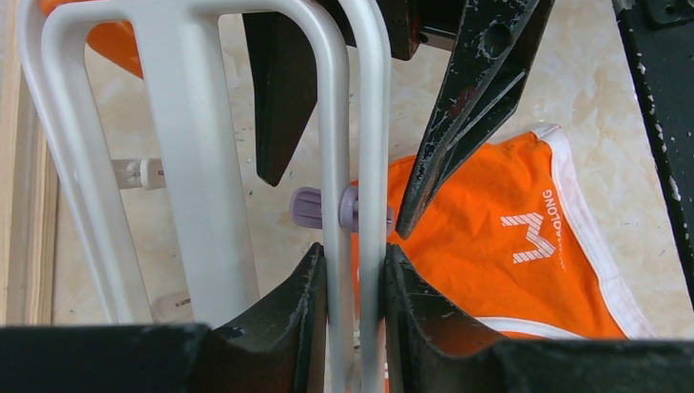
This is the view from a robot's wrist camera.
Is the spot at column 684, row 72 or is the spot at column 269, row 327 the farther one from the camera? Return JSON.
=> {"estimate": "spot at column 684, row 72"}
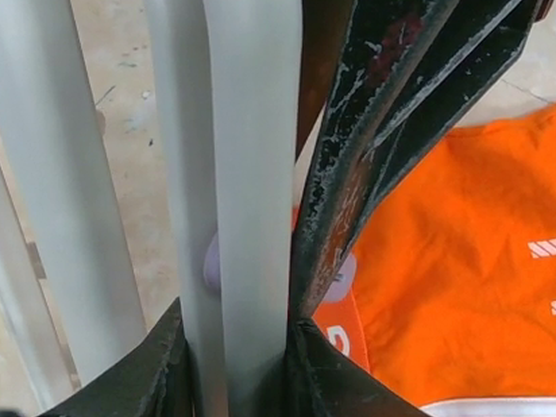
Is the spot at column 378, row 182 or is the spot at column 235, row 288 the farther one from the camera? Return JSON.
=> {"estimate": "spot at column 378, row 182"}
